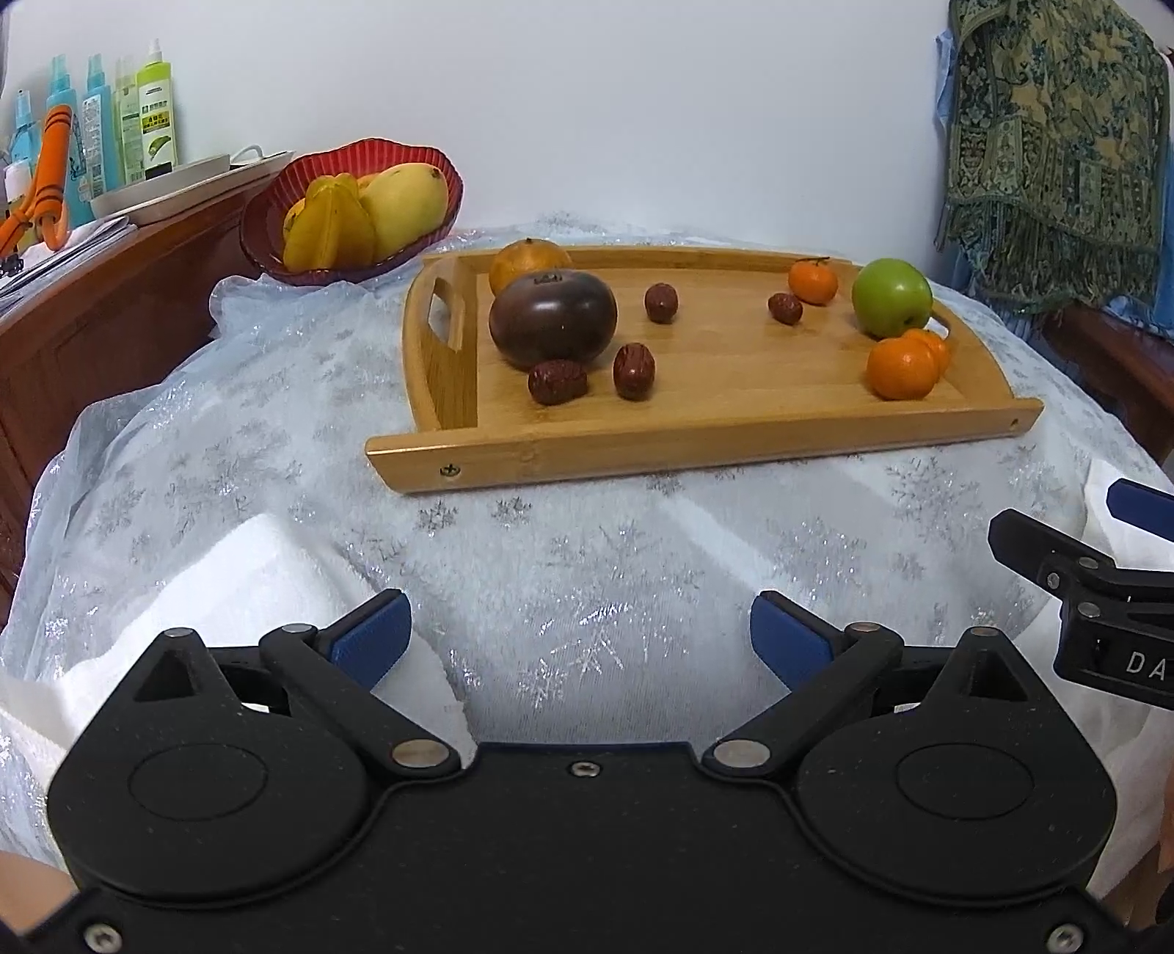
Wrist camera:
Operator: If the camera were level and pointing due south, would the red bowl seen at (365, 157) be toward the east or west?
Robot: east
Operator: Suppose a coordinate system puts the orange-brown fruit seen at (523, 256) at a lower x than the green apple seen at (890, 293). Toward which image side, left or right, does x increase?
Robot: right
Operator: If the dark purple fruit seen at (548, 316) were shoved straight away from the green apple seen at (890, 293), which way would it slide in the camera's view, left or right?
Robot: left
